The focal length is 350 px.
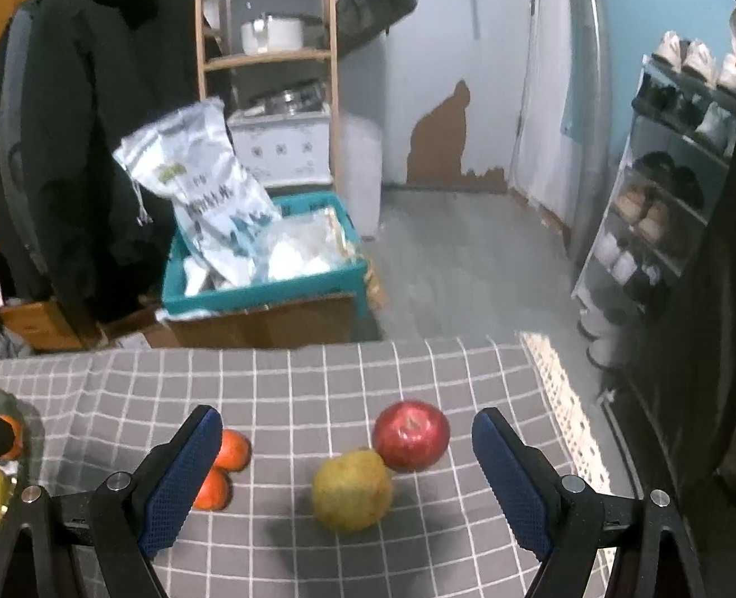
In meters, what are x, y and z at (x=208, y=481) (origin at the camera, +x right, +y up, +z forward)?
(-0.140, -0.161, 0.251)

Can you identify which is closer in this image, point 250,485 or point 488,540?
point 488,540

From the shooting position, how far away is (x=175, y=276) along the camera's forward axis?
0.552 meters

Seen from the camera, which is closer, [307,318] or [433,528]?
[433,528]

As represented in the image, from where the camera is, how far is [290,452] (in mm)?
319

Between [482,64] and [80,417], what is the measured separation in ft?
5.924

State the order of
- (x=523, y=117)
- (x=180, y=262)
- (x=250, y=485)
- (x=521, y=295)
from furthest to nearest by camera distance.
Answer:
(x=523, y=117) > (x=521, y=295) > (x=180, y=262) > (x=250, y=485)

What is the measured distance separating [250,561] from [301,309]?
0.410m

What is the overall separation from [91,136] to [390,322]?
0.864m

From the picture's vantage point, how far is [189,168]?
0.515 m

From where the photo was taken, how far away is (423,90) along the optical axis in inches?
53.10

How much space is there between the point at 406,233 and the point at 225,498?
3.955 ft

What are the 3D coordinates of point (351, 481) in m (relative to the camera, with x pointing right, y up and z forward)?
(-0.012, -0.144, 0.246)

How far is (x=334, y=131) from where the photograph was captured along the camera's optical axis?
2.227ft

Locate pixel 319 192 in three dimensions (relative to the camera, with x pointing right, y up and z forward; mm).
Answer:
(-110, 246, 769)

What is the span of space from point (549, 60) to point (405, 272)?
1269mm

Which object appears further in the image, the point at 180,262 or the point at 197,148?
the point at 180,262

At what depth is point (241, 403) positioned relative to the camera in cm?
34.9

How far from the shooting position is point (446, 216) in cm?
146.6

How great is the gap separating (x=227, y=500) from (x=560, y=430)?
0.353 m

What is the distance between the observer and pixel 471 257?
4.067 feet

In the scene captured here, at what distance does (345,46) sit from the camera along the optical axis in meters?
0.681

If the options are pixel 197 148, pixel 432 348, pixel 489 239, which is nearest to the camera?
pixel 432 348
